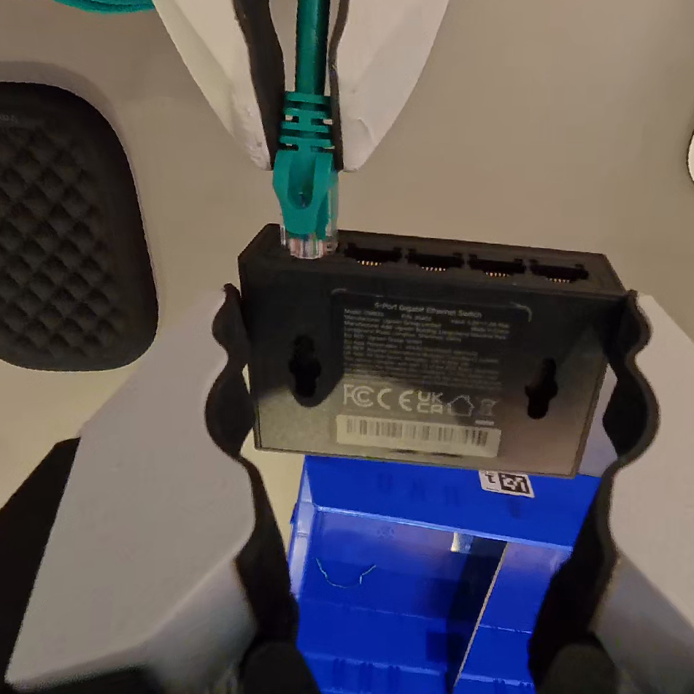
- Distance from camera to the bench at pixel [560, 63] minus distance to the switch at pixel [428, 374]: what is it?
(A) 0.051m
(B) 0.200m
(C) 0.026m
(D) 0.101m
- B
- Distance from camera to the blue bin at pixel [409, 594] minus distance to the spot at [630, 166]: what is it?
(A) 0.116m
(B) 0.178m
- B
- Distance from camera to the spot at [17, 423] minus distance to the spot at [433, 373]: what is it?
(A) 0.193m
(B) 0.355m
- B
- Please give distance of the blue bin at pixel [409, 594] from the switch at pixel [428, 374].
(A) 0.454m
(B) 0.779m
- A
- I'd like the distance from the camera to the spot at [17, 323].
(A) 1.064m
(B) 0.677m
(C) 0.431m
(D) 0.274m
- C
